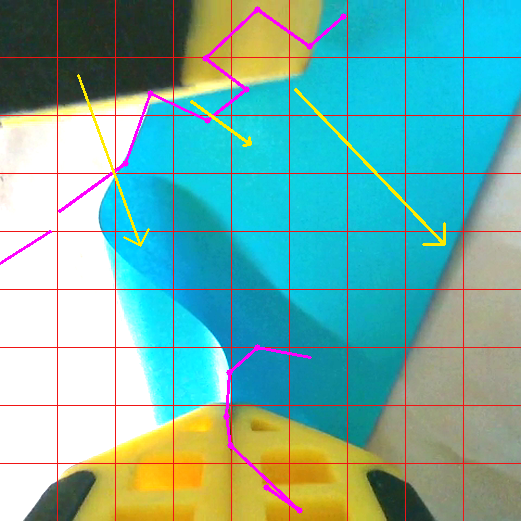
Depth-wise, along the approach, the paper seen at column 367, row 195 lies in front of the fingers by 1.7 centimetres.
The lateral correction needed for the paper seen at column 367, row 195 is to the right.
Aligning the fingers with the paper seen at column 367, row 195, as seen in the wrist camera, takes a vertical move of 4.7 centimetres up.
